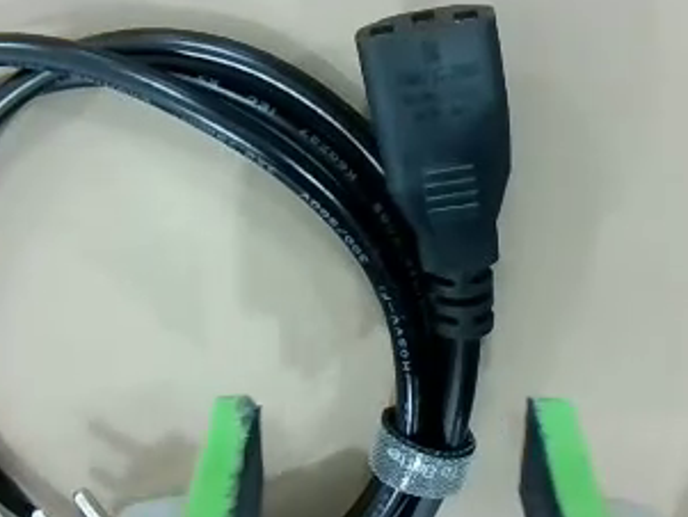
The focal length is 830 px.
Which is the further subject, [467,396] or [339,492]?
[339,492]

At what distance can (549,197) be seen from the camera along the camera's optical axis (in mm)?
160

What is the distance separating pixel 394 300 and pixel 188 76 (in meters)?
0.058

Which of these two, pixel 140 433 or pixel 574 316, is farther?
pixel 140 433

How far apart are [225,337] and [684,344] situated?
10.1 centimetres

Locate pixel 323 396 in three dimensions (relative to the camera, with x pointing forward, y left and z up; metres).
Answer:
(0.185, 0.005, -0.031)

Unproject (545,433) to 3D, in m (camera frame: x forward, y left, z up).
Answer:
(0.127, -0.032, -0.028)

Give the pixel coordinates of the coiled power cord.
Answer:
(328, 186)

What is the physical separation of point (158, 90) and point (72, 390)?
3.33 inches

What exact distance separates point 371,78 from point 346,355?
0.070m

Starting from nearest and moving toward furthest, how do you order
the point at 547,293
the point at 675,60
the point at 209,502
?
the point at 209,502
the point at 675,60
the point at 547,293

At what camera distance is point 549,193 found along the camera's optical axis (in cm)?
16.0

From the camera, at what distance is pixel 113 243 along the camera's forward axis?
17.8 centimetres

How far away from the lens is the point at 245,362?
18.4 cm

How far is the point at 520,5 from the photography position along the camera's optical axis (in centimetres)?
14.6

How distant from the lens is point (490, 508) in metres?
0.192

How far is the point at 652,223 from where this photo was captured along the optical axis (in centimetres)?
15.9

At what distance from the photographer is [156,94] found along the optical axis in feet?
0.493
